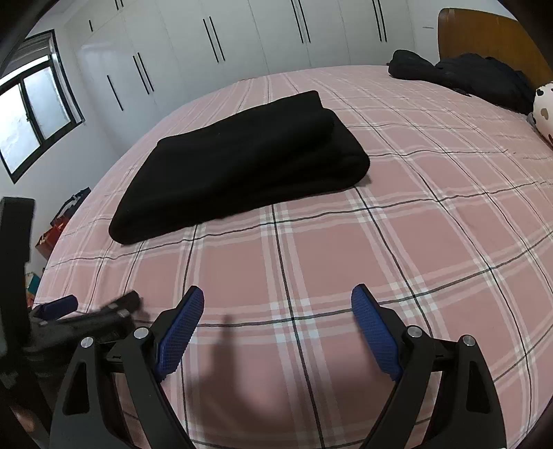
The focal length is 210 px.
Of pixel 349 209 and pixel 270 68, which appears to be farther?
pixel 270 68

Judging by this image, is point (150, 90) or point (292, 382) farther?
point (150, 90)

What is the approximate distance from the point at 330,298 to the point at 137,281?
151 mm

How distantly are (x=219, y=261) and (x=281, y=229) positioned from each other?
0.051m

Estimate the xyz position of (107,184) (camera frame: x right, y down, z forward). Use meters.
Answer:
(-0.350, -0.100, 0.337)

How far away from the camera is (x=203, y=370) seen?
99mm

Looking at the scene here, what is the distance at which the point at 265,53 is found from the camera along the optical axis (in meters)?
1.287

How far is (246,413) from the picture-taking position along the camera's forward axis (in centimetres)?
8.0

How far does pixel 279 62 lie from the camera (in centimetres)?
135.6

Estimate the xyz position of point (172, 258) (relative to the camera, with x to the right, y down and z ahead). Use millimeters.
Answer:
(-83, 21, 160)

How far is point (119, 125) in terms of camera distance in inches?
60.71

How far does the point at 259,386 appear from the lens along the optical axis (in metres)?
0.090

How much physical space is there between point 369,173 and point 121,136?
241.6 cm

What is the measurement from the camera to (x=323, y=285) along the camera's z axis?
0.122m

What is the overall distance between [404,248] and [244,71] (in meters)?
1.879

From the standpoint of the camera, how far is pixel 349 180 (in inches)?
6.95
